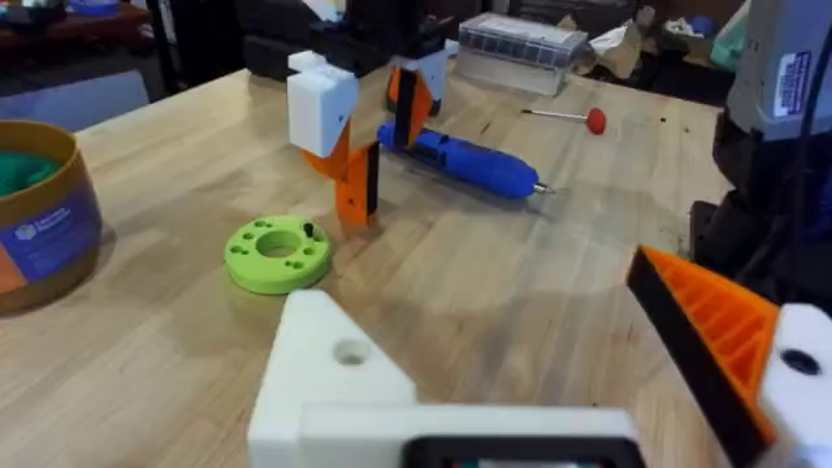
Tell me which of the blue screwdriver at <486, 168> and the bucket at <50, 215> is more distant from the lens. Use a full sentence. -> Of the blue screwdriver at <486, 168> and the bucket at <50, 215>, the more distant from the viewpoint is the blue screwdriver.
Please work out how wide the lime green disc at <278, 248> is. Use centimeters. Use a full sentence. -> The real width of the lime green disc at <278, 248> is roughly 8.6 centimeters.
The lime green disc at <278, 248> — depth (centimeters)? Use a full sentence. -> The distance from the camera to the lime green disc at <278, 248> is 43.2 centimeters.
